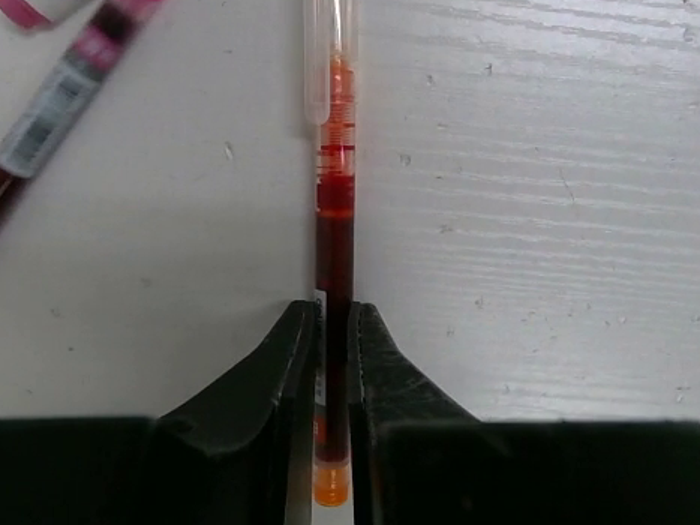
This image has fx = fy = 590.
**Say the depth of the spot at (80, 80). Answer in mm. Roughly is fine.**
140 millimeters

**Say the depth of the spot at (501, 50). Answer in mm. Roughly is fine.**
137 millimeters

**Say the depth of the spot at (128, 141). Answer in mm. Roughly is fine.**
145 millimeters

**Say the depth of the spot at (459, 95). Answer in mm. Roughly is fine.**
139 millimeters

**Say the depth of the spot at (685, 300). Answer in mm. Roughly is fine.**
146 millimeters

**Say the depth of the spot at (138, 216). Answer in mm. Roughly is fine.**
149 millimeters

